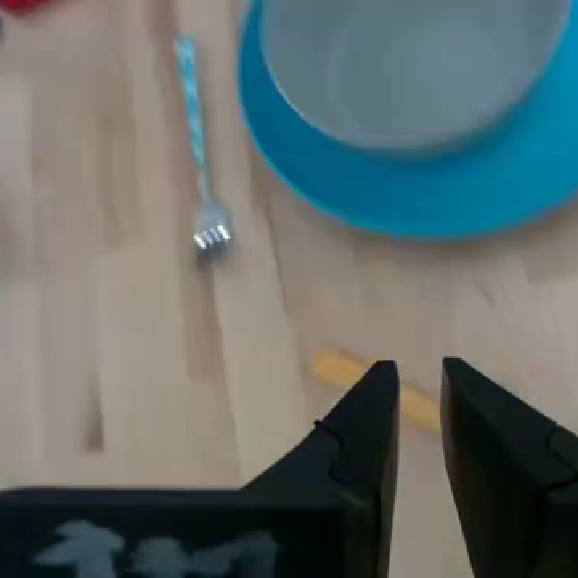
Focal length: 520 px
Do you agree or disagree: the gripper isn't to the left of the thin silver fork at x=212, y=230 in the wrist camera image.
agree
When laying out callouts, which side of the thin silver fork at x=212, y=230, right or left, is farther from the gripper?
left
